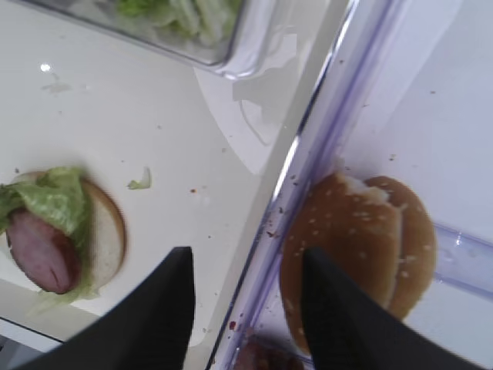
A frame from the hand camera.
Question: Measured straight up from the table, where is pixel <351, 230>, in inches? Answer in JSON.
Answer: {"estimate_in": 2.9}

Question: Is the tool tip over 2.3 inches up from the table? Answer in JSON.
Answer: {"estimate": true}

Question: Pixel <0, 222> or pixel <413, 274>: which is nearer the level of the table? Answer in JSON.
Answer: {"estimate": "pixel <0, 222>"}

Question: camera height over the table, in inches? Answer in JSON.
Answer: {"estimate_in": 8.1}

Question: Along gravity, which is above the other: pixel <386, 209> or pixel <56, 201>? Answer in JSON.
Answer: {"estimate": "pixel <386, 209>"}

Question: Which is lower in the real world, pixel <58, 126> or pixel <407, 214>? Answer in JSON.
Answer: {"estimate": "pixel <58, 126>"}

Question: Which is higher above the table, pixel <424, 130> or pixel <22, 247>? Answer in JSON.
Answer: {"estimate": "pixel <22, 247>"}

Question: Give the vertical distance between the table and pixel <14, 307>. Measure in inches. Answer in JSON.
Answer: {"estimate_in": 0.6}

